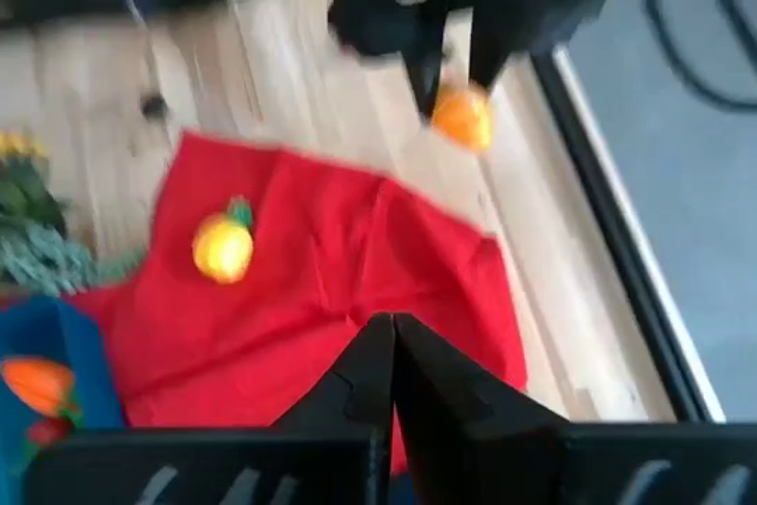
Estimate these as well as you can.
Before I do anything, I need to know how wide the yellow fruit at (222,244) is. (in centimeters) roughly 5.2 centimeters
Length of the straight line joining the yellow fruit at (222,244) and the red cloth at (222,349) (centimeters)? The distance is about 9.7 centimeters.
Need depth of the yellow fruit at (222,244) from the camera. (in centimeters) The yellow fruit at (222,244) sits about 40.8 centimeters away.
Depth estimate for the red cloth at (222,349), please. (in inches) 16.4 inches from the camera.
